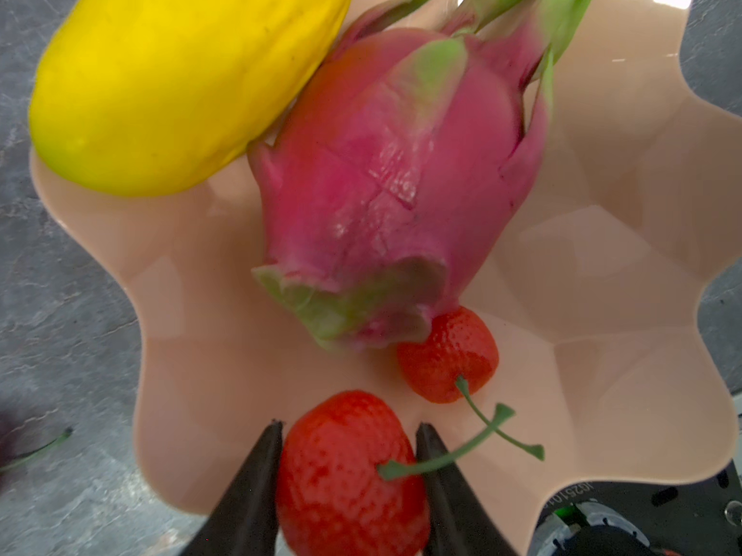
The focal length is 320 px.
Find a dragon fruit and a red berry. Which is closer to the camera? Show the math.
Dragon fruit: at (395, 171), depth: about 7.9 cm
Red berry: at (456, 353), depth: about 11.8 cm
Depths: 7.9 < 11.8
Answer: dragon fruit
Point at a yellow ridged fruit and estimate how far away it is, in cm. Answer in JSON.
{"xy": [175, 65], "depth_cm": 7.7}
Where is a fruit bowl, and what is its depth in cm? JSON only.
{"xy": [667, 185], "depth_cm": 13.5}
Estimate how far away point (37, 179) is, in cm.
9.3
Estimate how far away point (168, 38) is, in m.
0.08
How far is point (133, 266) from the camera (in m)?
0.11
